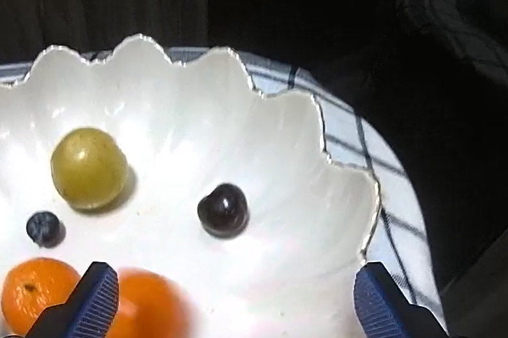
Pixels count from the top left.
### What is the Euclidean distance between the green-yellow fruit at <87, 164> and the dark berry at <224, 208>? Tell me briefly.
Around 8.2 cm.

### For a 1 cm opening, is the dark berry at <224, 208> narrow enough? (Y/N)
N.

